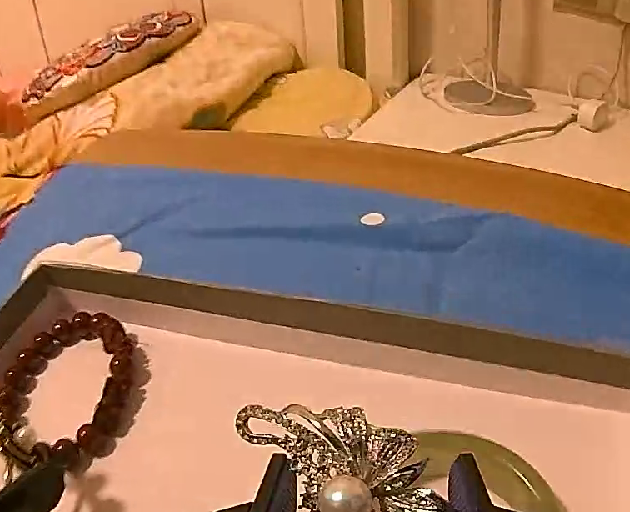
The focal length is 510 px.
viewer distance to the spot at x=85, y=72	797 millimeters
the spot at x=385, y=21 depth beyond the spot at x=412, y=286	644 millimeters
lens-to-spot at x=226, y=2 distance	1008 millimeters
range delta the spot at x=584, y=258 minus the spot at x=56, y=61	-676 millimeters
